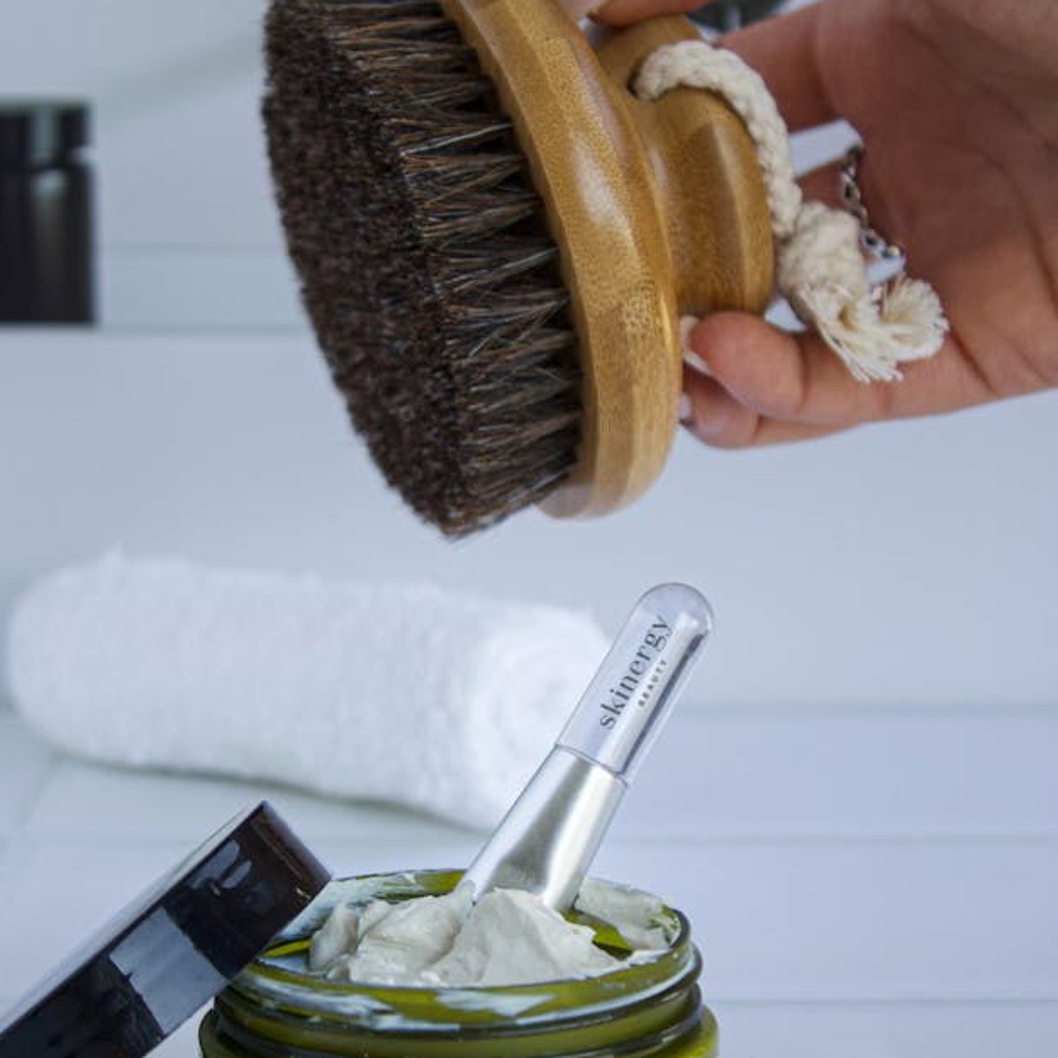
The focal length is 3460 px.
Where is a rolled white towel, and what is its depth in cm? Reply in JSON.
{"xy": [300, 680], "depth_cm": 72.0}
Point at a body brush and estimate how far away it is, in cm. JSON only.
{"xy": [540, 226], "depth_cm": 57.8}
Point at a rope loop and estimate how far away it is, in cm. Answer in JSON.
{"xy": [809, 229], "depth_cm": 61.2}
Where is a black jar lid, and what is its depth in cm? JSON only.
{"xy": [109, 1002], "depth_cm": 49.6}
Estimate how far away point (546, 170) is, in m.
0.564
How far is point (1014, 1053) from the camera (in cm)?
57.7
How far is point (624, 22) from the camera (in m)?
0.611
